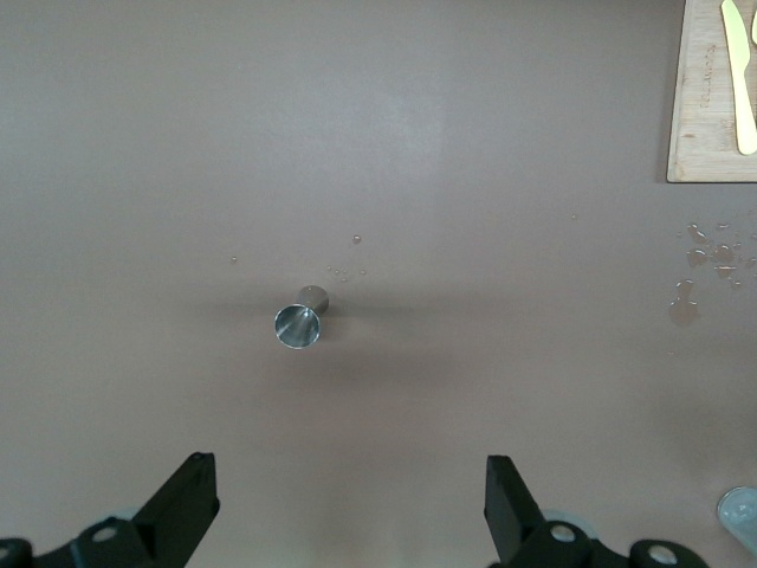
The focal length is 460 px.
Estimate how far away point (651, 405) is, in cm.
62.2
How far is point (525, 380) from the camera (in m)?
0.61
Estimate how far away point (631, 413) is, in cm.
62.4
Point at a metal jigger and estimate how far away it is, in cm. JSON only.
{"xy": [298, 322], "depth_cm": 47.9}
